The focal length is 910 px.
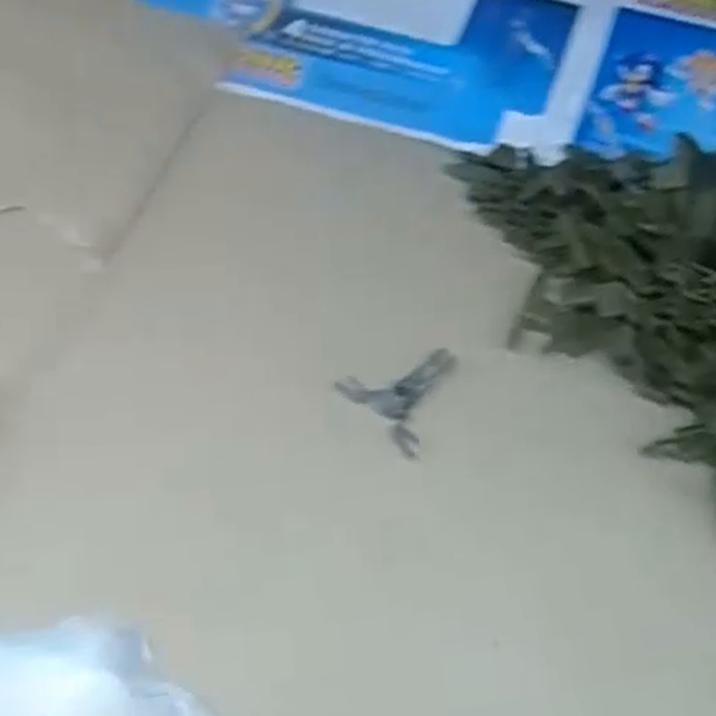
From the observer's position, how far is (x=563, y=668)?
1.845 ft

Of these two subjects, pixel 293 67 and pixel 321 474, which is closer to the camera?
pixel 321 474

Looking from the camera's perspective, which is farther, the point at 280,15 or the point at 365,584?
the point at 280,15

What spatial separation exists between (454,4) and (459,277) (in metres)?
0.282

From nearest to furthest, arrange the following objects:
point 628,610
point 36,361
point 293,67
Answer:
point 628,610 → point 36,361 → point 293,67

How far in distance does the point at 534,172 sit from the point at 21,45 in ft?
1.563

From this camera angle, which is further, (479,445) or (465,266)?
(465,266)

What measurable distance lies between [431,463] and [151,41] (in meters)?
0.485

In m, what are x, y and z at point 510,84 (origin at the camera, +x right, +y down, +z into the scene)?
(0.129, -0.230, 0.772)

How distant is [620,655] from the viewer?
0.558m

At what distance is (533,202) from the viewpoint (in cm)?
68.5

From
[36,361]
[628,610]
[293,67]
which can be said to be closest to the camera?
[628,610]

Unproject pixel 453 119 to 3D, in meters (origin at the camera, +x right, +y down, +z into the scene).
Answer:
(0.079, -0.198, 0.761)

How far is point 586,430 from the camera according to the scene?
24.21 inches

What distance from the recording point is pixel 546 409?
0.625 m

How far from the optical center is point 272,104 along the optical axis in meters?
0.770

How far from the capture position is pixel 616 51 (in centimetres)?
78.4

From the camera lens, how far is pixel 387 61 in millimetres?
796

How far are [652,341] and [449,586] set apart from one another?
212 millimetres

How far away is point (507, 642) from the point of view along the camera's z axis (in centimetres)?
57.4

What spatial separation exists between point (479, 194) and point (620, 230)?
0.123 metres

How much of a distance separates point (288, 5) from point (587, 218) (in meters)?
0.354

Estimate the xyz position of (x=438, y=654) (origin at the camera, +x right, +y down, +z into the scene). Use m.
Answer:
(0.052, 0.191, 0.574)
